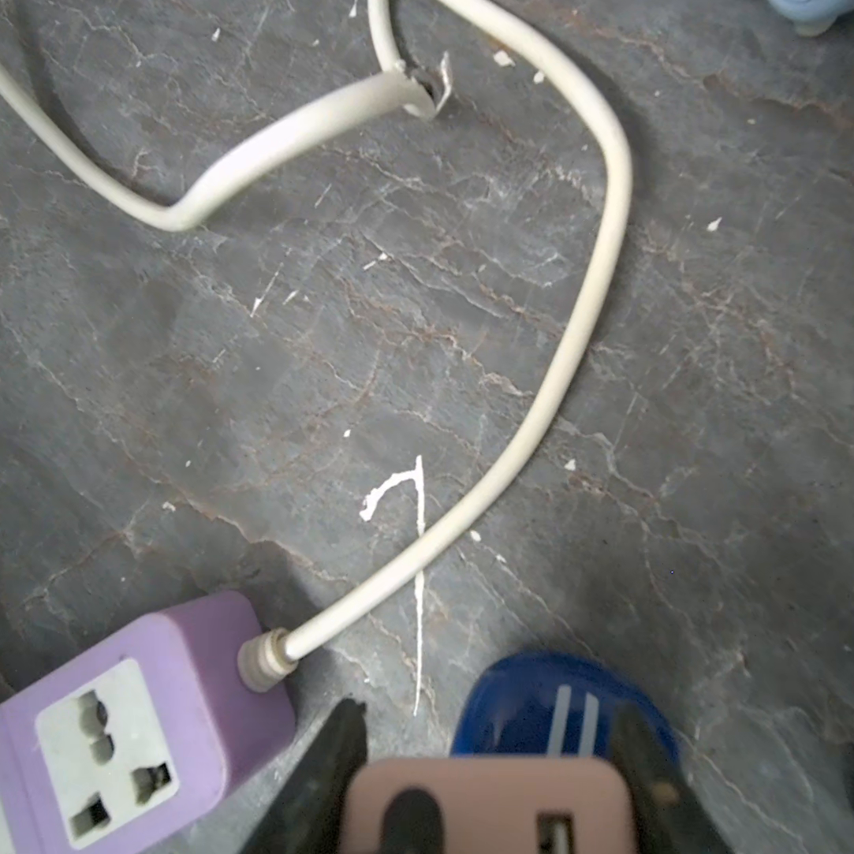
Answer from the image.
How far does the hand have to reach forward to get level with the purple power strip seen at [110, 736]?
1 in.

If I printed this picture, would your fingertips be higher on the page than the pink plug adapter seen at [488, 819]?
Yes.

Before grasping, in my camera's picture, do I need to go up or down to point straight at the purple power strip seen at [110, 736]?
Down, as the camera sees it.

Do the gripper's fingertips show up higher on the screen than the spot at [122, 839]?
Yes.

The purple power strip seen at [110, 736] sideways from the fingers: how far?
4 in to the left, more or less.

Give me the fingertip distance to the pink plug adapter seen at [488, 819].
I estimate 1 in.

